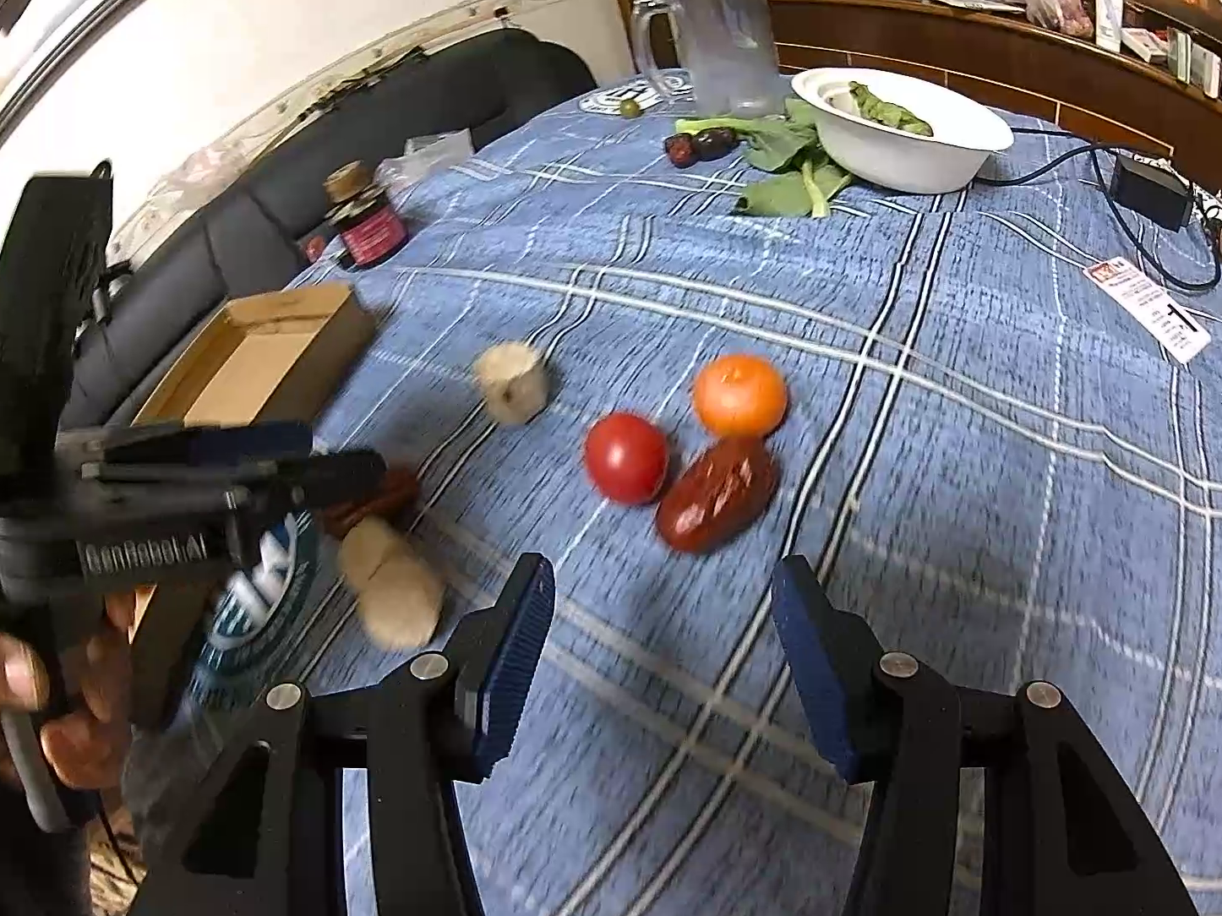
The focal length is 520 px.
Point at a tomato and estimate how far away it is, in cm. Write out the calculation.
Position in the image: (625, 449)
Endpoints: (615, 500), (636, 415)
Size in the image = sqrt((636 - 615)**2 + (500 - 415)**2) = 88 px
Actual size ~ 3.0 cm
Depth = focal length * actual size / size in the image = 520 * 3.0 / 88 = 17.7 cm
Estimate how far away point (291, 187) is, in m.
0.87
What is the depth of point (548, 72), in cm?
111.1
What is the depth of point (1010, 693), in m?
0.11
